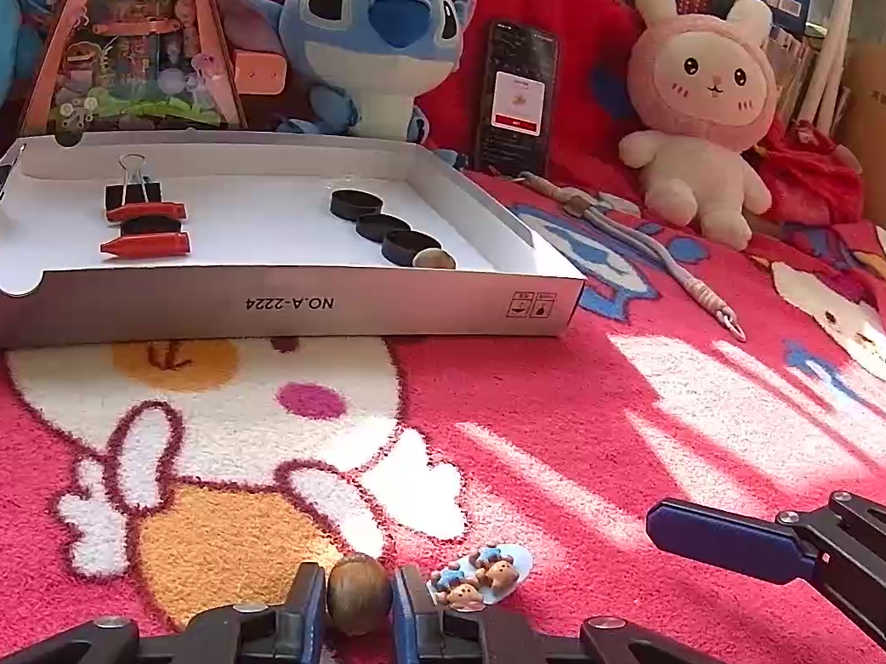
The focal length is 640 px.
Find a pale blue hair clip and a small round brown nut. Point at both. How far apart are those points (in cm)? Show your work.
Pale blue hair clip: pixel (485, 568), depth ~ 17.7 cm
Small round brown nut: pixel (358, 593), depth ~ 15.6 cm
Gap in the image plane ~ 3.7 cm
Depth gap = 17.7 - 15.6 = 2.1 cm
Straight-line distance = sqrt(gap in the image plane**2 + depth gap**2) = sqrt(3.7**2 + 2.1**2) = 4.3 cm
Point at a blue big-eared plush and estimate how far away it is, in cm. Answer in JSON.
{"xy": [375, 35], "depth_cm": 39.5}
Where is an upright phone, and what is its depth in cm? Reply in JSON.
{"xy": [517, 94], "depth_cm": 54.4}
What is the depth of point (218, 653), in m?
0.085
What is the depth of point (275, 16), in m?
0.419
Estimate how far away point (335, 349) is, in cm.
27.0
